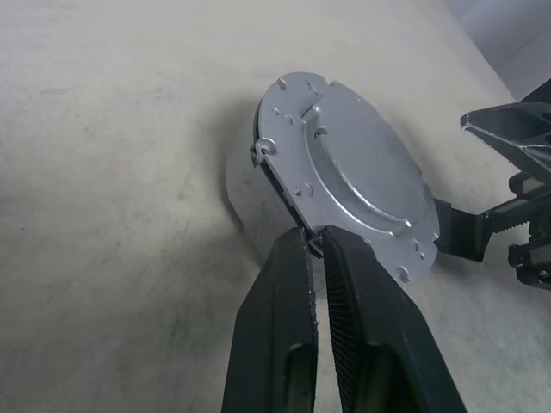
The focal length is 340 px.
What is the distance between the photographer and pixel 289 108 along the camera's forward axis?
12.4 centimetres

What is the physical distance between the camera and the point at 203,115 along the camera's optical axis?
147mm

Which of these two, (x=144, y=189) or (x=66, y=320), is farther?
(x=144, y=189)

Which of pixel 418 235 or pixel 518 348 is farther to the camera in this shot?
pixel 518 348

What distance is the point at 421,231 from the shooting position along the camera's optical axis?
0.134 metres

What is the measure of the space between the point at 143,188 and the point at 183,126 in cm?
3.6

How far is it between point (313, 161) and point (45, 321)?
8.8cm

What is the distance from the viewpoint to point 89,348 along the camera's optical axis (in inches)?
3.34

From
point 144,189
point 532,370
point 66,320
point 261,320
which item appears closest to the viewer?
point 261,320

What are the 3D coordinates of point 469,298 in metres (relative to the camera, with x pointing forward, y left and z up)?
(0.183, -0.105, -0.049)

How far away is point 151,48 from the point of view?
0.150 meters

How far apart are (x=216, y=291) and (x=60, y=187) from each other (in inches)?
2.24

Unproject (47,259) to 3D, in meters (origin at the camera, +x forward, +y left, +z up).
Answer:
(0.090, 0.061, -0.014)

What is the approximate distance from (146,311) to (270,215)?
4.5 cm

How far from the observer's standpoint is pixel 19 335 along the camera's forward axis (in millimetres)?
79

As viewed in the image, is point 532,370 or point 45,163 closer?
point 45,163

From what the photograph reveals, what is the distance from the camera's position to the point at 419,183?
0.485ft

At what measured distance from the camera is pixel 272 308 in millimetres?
65

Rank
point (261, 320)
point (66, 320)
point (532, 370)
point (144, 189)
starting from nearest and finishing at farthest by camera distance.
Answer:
point (261, 320), point (66, 320), point (144, 189), point (532, 370)

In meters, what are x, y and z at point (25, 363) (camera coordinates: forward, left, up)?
(0.077, 0.058, -0.036)

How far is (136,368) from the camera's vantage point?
0.088 meters

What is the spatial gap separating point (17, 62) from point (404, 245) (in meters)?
0.148

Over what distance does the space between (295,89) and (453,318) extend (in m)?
0.133
